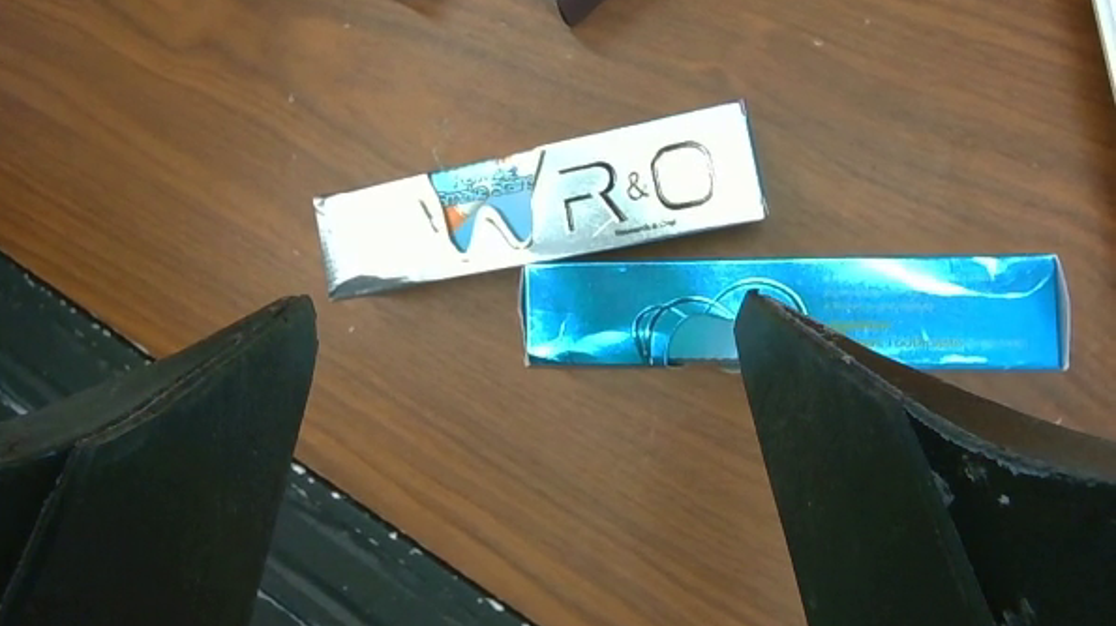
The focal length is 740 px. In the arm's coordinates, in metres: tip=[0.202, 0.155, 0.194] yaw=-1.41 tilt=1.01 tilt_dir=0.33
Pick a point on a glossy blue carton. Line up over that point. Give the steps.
Glossy blue carton: at (968, 312)
Where the gripper would land: (618, 306)
Gap right in the image ≈ 0.119 m
Gap up in the image ≈ -0.002 m
Image right, in the arm's axes = (cos(yaw), sin(yaw)) = (cos(-1.41), sin(-1.41)) = (0.160, -0.987)
Image up, in the arm's axes = (-sin(yaw), cos(yaw)) = (0.987, 0.160)
Move = gap right · image right + gap up · image up = 0.119 · (0.160, -0.987) + (-0.002) · (0.987, 0.160) = (0.017, -0.118) m
Target = tip + move = (0.202, 0.155) + (0.017, -0.118) = (0.219, 0.037) m
Distance to move = √(0.017² + (-0.118)²) = 0.119 m
Lined up before moving (within 0.02 m)? 0.119 ≥ 0.02, so no
